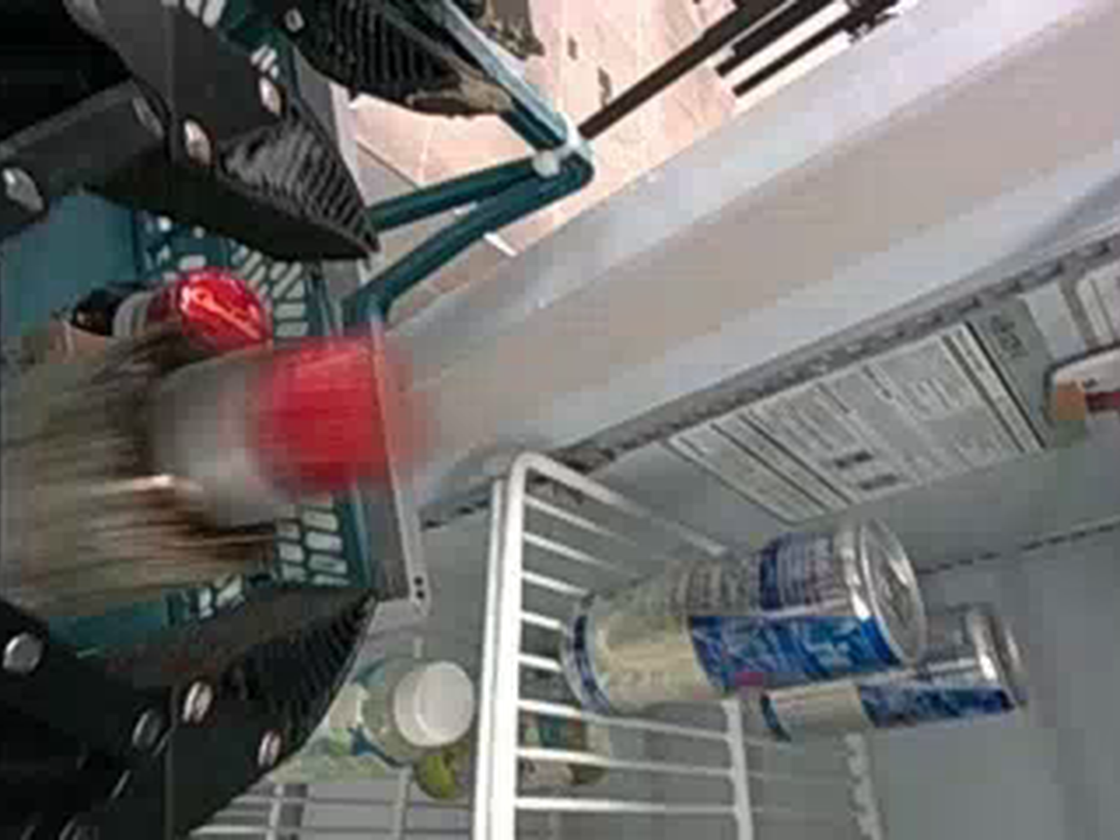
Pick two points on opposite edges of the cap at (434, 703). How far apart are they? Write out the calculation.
Actual size ≈ 4.0 cm
Edge pixels: (434, 663), (434, 747)
Size in the image = 747 - 663 = 84 px
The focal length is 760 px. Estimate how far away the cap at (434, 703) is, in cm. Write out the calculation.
Distance = focal length * actual size / size in the image = 760 * 4.0 / 84 = 36.2 cm
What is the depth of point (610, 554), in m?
0.39
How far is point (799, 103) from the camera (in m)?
0.23
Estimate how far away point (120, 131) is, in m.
0.11
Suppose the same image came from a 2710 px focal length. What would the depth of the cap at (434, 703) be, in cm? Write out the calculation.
Distance = focal length * actual size / size in the image = 2710 * 4.0 / 84 = 129.0 cm
